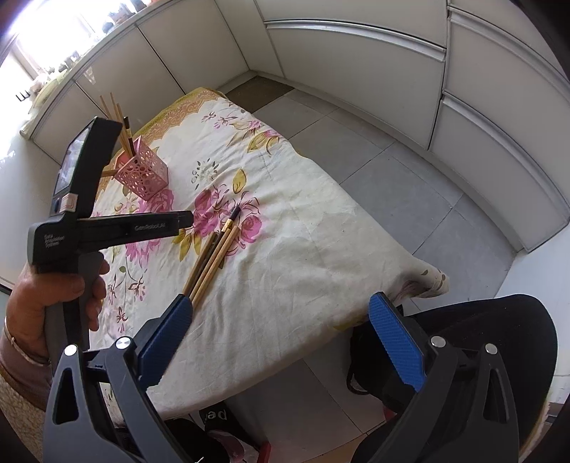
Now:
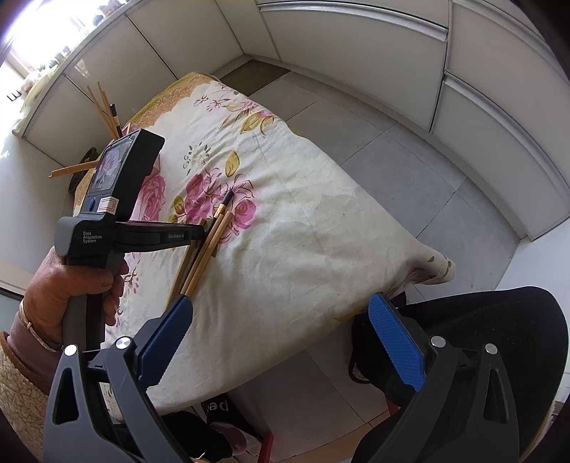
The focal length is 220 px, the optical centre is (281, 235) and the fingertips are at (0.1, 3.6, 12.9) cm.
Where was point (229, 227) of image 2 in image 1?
[236, 240]
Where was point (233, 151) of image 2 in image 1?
[240, 169]
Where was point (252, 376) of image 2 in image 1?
[253, 383]
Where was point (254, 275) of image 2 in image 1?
[259, 286]
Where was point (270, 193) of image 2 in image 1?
[276, 210]
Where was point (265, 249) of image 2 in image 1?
[270, 262]
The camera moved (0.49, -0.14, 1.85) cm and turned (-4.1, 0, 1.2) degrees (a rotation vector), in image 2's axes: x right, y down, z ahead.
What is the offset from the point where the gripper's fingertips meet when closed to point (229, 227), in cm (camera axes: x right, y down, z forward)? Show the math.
In image 1: (236, 240)
Lens distortion: small
Without the rotation = (236, 240) rotated by (4.1, 0, -1.2) degrees = (236, 225)
Shift in x = 236 - 229 = 7 px, too small to triangulate
Estimated depth ~ 26.8 cm
Right of the camera = (x - centre x) * depth / focal length = (229 - 281) * 26.8 / 220 = -6.3 cm
Down from the camera = (y - centre y) * depth / focal length = (227 - 235) * 26.8 / 220 = -1.0 cm
From the fingertips = (right, down, depth) - fingertips = (-6.3, -1.0, 26.8) - (0.1, 3.6, 12.9) = (-6.4, -4.6, 13.9) cm
If I closed now, would that point be between the fingertips? no
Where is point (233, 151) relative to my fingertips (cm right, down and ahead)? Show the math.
In image 1: (240, 169)
Lens distortion: small
Without the rotation = (240, 169) rotated by (4.1, 0, -1.2) degrees = (237, 152)
Shift in x = 237 - 233 = 4 px, too small to triangulate
Estimated depth ~ 31.1 cm
Right of the camera ~ -7.2 cm
Down from the camera ~ -12.7 cm
From the fingertips = (right, down, depth) - fingertips = (-7.2, -12.7, 31.1) - (0.1, 3.6, 12.9) = (-7.3, -16.3, 18.2) cm
If I closed now, would that point be between the fingertips? no
